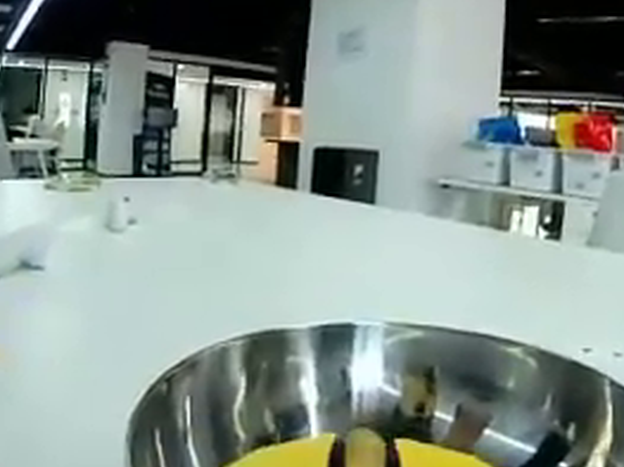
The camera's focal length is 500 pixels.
farther target (the spot at (164,458), the spot at (212,72)) ... the spot at (212,72)
distance camera to the spot at (352,318) ... 532 millimeters
depth of the spot at (463,378) ... 225 millimeters
